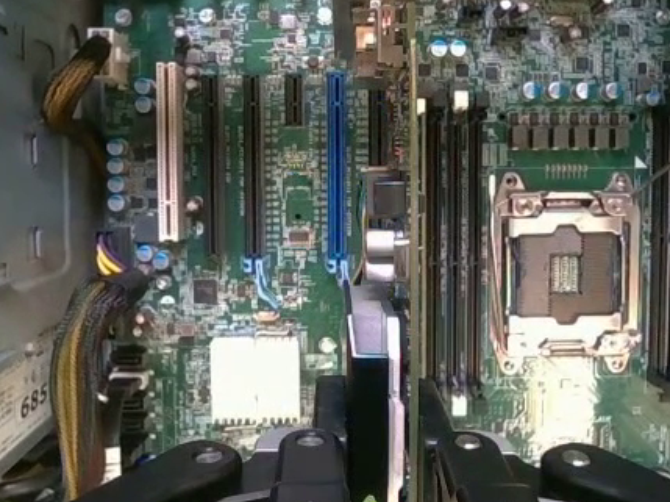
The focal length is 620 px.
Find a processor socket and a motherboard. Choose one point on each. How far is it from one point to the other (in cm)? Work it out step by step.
Processor socket: at (566, 247), depth ≈ 30.9 cm
Motherboard: at (245, 136), depth ≈ 30.2 cm
Offset across the image ≈ 16.9 cm
Depth offset = 30.9 − 30.2 = 0.7 cm
Straight-line distance = √(offset across the image² + depth offset²) = √(16.9² + 0.7²) = 16.9 cm
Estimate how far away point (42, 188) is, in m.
0.26
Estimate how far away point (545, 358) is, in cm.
31.3
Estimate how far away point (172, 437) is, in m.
0.32
